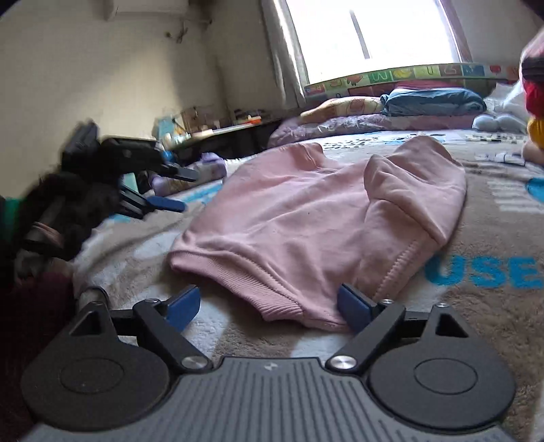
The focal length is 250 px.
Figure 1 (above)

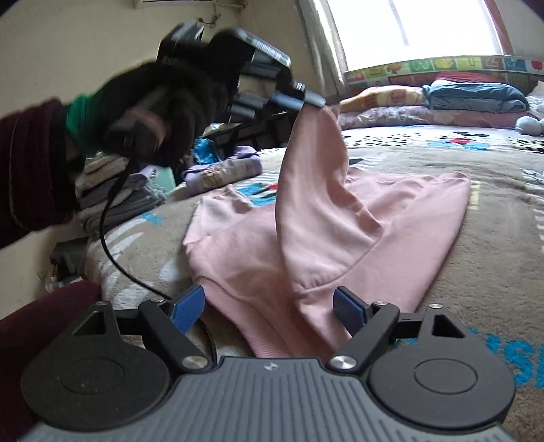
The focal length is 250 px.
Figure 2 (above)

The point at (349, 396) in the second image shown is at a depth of 44 millimetres.
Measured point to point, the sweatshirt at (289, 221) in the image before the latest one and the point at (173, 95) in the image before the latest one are 2290 millimetres apart.
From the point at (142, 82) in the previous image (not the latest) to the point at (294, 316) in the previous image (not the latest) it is 2340 millimetres.
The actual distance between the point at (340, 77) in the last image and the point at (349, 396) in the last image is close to 2020 millimetres.
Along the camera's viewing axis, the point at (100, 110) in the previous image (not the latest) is 1497 millimetres out.
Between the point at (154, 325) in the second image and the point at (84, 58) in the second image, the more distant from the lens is the point at (84, 58) in the second image.
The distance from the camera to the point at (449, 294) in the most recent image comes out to 140 millimetres.
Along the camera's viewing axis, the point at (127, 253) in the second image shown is 383 millimetres out.
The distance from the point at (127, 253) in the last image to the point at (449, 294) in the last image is 441 millimetres.
